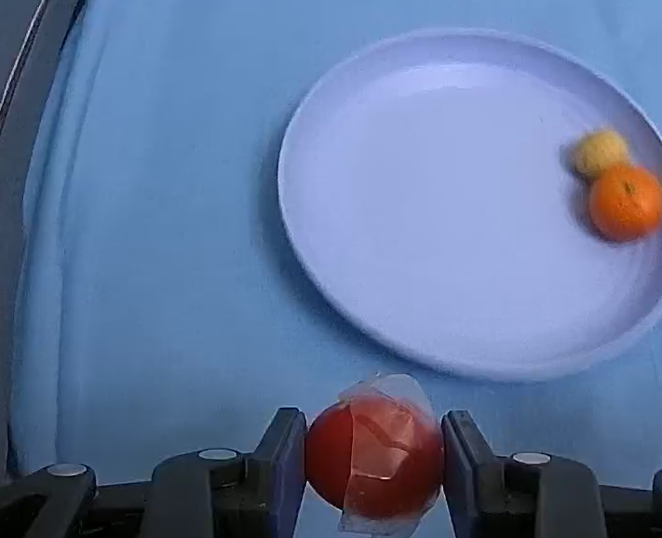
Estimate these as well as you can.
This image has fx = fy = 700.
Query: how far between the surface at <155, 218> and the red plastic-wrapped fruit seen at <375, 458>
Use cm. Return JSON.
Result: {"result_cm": 23.2}
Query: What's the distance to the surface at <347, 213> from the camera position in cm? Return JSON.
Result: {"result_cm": 32.7}
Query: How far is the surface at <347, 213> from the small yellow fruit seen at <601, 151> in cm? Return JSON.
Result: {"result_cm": 13.2}
